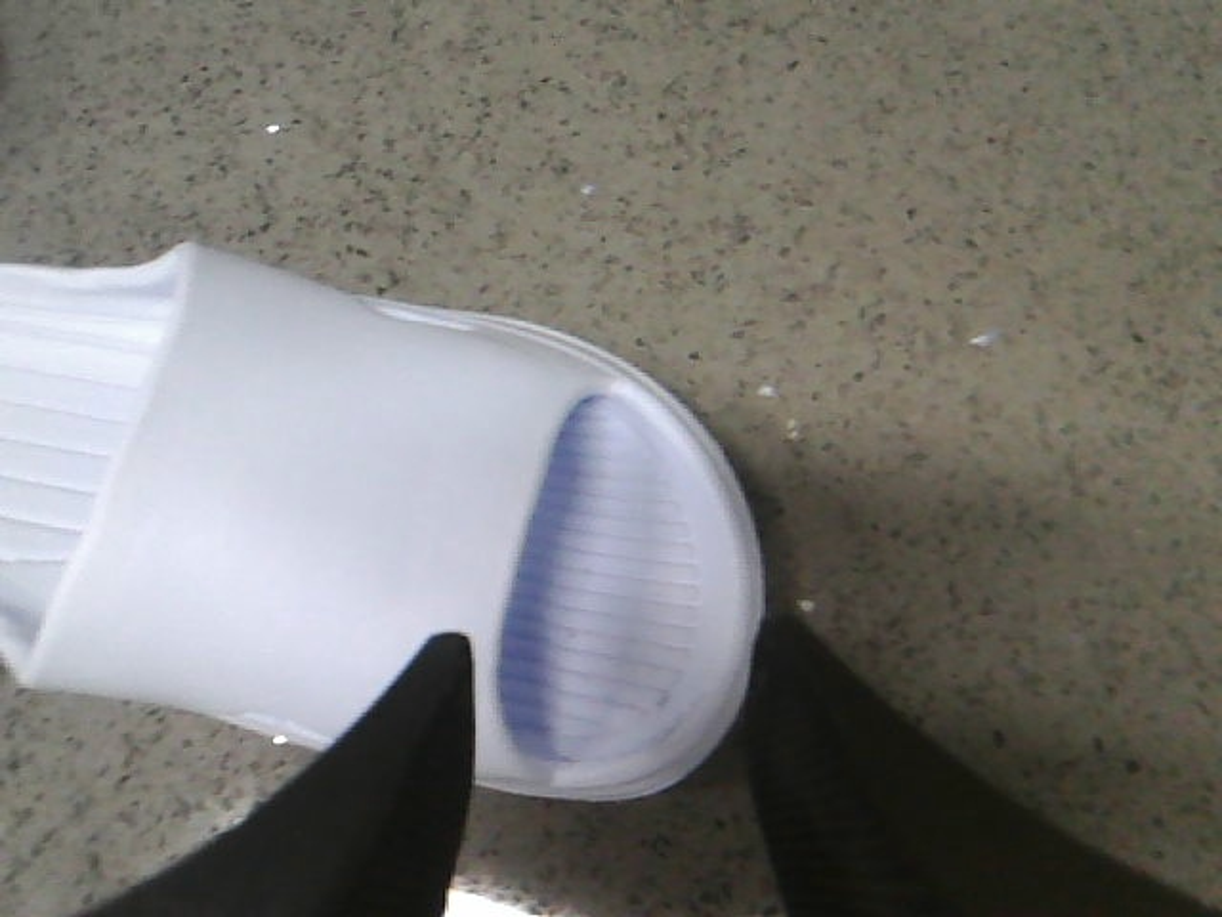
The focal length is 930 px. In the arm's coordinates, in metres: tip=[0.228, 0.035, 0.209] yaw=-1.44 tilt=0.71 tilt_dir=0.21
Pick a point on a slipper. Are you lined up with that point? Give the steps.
Slipper: pixel (273, 478)
Spot straight below the gripper: (649, 722)
Offset right in the image ≈ -0.065 m
Offset up in the image ≈ 0.044 m
Image right, in the arm's axes = (cos(yaw), sin(yaw)) = (cos(-1.44), sin(-1.44)) = (0.130, -0.991)
Image up, in the arm's axes = (-sin(yaw), cos(yaw)) = (0.991, 0.130)
Move = offset right × image right + offset up × image up = -0.065 × (0.130, -0.991) + 0.044 × (0.991, 0.130) = (0.035, 0.070) m
New position = tip + move = (0.228, 0.035) + (0.035, 0.070) = (0.263, 0.105) m
Length of the move = √(0.035² + 0.070²) = 0.078 m
Lined up (within 0.02 m)? 0.078 ≥ 0.02, so no
